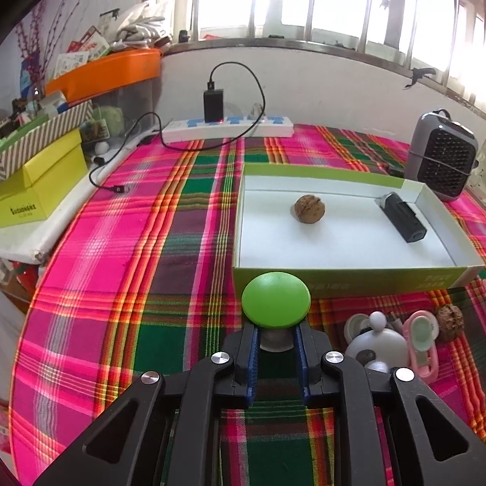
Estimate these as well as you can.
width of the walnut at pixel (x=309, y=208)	3.0 cm
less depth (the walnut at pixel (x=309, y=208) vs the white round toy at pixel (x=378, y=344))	the white round toy
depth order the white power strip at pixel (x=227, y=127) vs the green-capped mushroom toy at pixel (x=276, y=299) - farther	the white power strip
